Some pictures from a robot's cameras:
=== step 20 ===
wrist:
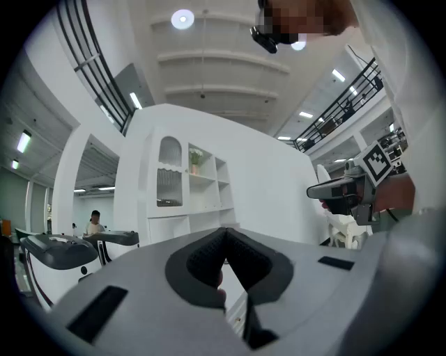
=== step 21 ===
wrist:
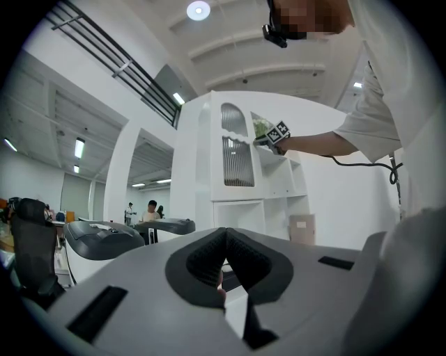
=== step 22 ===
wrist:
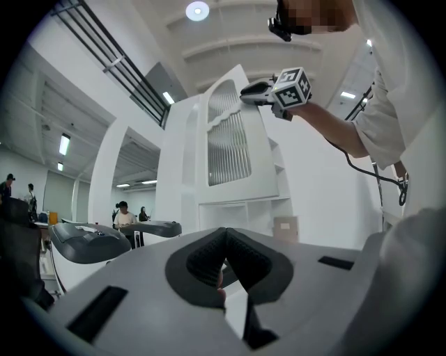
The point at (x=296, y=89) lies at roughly 0.5 feet from the camera.
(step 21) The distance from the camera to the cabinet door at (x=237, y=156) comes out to 1.7 feet.
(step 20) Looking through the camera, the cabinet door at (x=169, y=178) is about 2.2 feet away.
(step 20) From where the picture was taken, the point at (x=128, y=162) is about 4.9 feet away.
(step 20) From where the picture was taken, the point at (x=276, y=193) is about 5.2 feet away.
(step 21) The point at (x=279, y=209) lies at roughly 3.6 feet from the camera.
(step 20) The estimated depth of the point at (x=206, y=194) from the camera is 3.9 feet.
